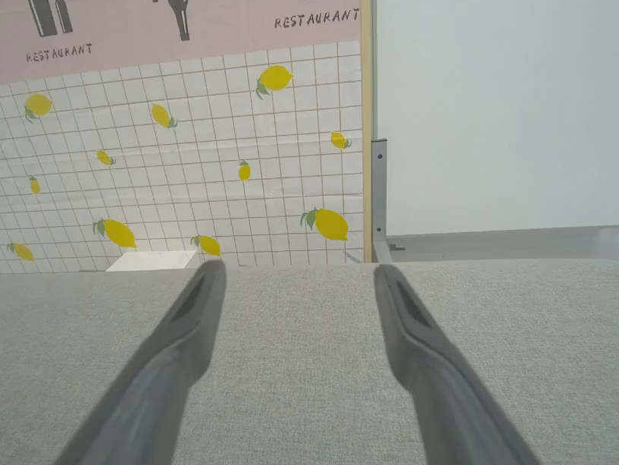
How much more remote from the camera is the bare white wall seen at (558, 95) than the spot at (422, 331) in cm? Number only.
88.8
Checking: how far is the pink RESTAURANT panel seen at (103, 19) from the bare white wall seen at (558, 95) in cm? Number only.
110.2
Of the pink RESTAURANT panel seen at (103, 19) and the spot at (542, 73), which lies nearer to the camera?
pink RESTAURANT panel seen at (103, 19)
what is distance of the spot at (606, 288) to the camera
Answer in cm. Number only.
38.4
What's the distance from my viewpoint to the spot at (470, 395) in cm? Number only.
7.0
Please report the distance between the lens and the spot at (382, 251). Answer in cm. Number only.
106.5
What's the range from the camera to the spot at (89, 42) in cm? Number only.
80.4
